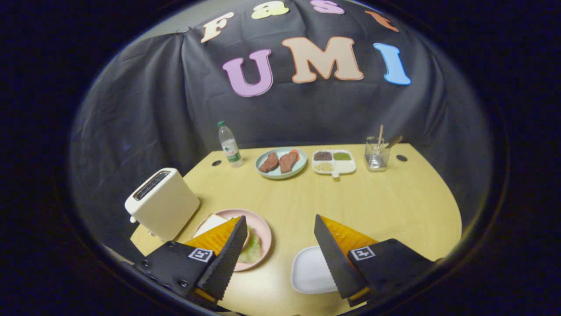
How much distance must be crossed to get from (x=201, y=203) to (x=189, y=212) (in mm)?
66

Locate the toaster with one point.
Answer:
(162, 202)

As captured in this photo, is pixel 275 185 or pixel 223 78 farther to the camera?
pixel 223 78

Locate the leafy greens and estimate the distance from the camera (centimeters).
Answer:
(252, 249), 23.4 centimeters

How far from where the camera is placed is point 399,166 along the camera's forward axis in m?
0.414

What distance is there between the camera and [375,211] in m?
0.298

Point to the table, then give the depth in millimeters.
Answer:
(350, 197), 360 millimeters

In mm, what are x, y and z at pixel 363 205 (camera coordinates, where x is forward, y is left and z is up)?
(324, -211, -127)

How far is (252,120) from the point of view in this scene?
2.502ft

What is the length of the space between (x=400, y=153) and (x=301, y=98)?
54.8 cm

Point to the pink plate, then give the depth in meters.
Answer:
[262,231], 0.289 meters

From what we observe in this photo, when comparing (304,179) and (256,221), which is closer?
(256,221)

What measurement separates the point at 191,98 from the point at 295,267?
1047mm

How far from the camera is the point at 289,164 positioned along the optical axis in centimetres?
52.4

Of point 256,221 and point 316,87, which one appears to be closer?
point 256,221

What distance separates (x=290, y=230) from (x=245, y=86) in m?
0.764

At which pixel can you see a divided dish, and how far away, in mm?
(334,162), 498 mm

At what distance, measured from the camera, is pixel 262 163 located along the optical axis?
574 mm

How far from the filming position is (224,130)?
517 millimetres

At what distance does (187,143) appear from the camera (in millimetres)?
771

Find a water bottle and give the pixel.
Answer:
(229, 145)

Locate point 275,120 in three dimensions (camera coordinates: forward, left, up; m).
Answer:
(0.732, 0.044, 0.263)

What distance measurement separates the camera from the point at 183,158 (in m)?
0.756
